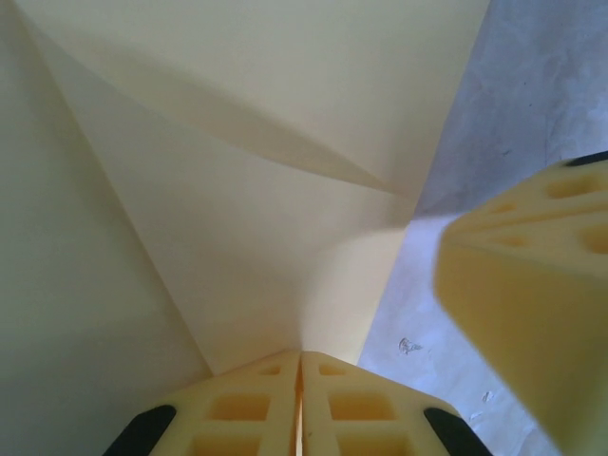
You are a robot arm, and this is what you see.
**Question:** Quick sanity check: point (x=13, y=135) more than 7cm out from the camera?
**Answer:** Nope.

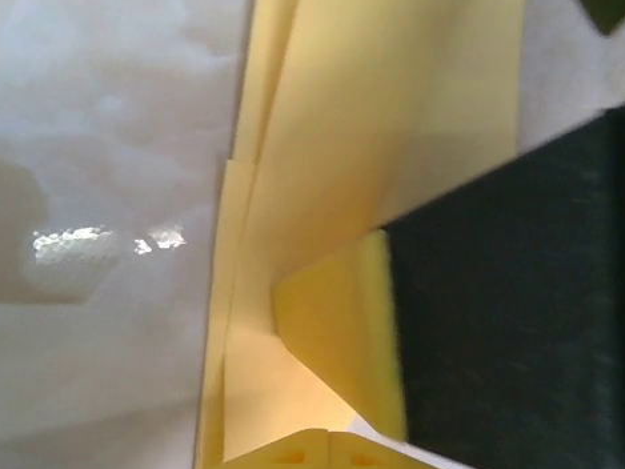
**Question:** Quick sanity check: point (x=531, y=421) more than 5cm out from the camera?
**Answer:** Yep.

